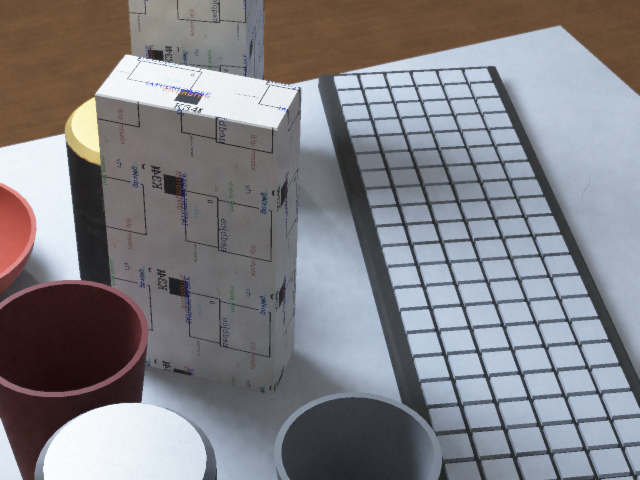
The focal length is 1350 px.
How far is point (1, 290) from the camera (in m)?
0.758
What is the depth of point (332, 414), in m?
0.597
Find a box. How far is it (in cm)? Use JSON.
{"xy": [204, 215], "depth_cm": 66.6}
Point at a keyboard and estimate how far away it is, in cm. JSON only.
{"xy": [481, 280], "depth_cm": 78.8}
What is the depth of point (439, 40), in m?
2.324
